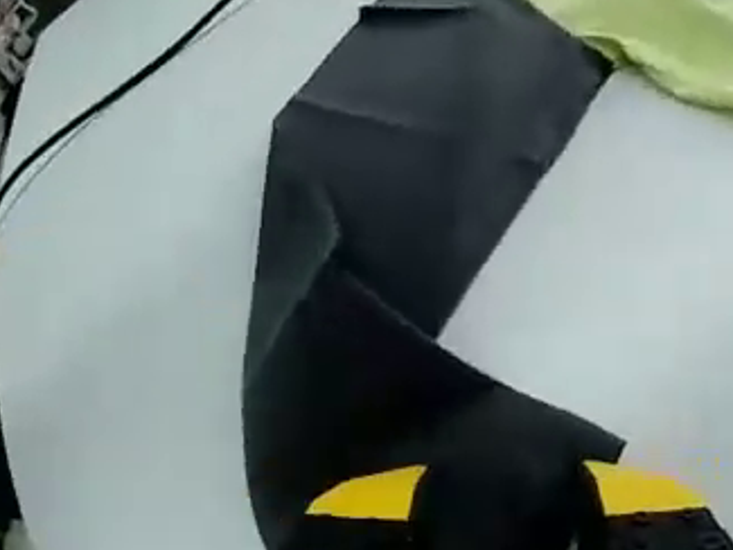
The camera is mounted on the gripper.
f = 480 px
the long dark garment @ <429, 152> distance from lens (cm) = 17.9
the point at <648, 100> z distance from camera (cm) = 16.2
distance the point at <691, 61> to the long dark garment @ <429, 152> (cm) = 12.6
